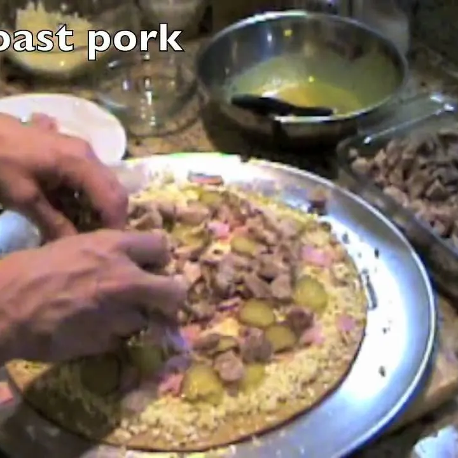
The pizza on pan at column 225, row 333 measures 0.9ft across.
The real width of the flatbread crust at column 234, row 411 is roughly 0.9ft.
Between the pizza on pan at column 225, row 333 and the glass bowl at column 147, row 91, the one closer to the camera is the pizza on pan.
